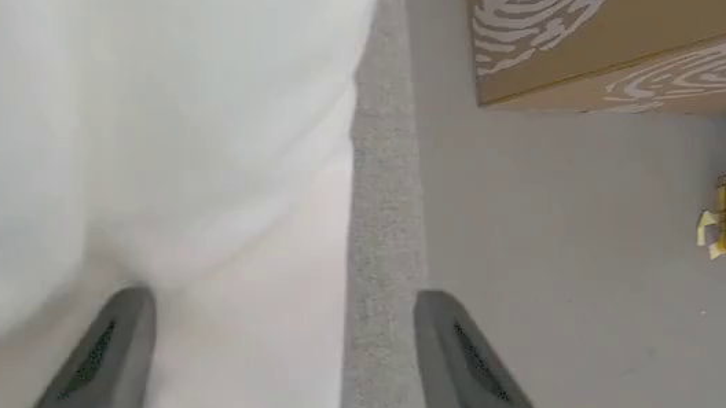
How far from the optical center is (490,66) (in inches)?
28.58

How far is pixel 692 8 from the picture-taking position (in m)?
0.56

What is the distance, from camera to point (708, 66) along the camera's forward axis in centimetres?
64.9

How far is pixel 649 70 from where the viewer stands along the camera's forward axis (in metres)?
0.63

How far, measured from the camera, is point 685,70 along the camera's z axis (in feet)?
2.13
